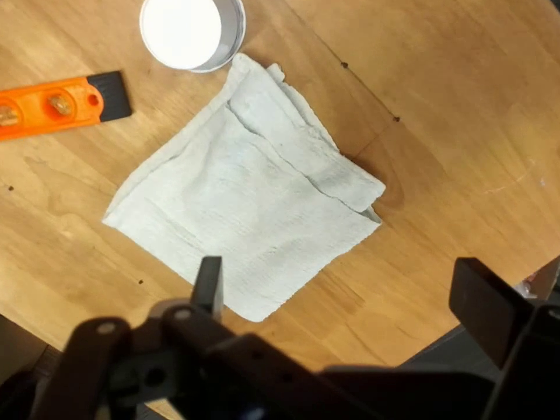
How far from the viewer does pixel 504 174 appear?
0.413m

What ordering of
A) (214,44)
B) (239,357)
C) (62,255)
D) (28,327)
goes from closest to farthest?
(239,357) < (214,44) < (62,255) < (28,327)

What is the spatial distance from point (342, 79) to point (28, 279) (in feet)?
1.265

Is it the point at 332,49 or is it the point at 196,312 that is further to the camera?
the point at 332,49

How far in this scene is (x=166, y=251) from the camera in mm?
435

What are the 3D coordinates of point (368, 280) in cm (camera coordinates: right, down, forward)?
(9.4, 7.5, 46.1)

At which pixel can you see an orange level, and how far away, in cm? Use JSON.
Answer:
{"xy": [7, 113], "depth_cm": 37.2}

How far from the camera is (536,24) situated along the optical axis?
0.360 m

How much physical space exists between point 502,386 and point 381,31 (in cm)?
33.5

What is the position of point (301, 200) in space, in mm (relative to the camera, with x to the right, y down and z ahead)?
(20, -9, 409)

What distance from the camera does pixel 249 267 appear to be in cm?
44.0

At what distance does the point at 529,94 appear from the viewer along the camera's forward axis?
1.257 feet

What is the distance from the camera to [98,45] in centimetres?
35.8

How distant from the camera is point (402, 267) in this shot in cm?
45.5

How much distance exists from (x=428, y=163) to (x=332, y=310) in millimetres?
188

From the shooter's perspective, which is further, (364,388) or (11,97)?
(11,97)

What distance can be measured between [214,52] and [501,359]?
23.5cm

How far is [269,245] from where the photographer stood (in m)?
0.430
